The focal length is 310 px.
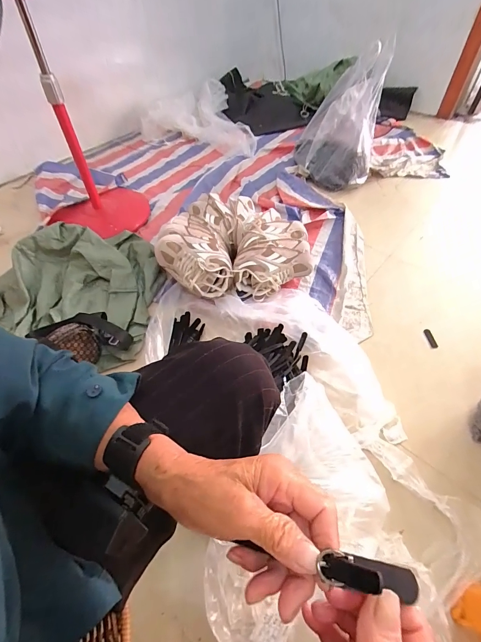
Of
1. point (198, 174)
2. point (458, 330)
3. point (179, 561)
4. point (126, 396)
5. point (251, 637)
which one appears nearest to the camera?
point (126, 396)

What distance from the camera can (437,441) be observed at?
28.35 inches

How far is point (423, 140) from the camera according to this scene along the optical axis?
1639mm

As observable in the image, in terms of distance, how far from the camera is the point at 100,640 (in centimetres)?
34.4

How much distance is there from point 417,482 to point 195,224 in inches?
36.39

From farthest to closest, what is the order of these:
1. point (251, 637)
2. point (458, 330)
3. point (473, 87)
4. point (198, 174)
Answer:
point (473, 87) → point (198, 174) → point (458, 330) → point (251, 637)

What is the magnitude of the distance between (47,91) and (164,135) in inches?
47.14

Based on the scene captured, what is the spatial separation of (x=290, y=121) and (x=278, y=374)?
177.8 centimetres

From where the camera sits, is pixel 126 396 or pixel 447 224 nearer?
pixel 126 396

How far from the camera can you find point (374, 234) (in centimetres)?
117.9

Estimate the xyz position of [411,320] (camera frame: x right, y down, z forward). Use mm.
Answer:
(514, -2, 929)

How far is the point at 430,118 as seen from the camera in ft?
5.936

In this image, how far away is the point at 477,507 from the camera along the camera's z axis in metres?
0.618

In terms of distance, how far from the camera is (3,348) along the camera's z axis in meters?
0.268

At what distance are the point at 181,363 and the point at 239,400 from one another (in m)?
0.075

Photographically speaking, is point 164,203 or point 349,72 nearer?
point 349,72

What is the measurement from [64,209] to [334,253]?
116.4 cm

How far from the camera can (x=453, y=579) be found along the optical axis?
21.75 inches

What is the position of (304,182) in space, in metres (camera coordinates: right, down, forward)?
(0.291, -0.634, 1.415)

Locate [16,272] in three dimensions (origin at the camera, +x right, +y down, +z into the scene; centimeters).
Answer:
(-74.0, -16.1, 101.9)

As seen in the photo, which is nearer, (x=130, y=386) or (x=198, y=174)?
(x=130, y=386)

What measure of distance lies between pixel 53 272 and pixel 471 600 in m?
1.355

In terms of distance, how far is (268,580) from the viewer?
0.651ft
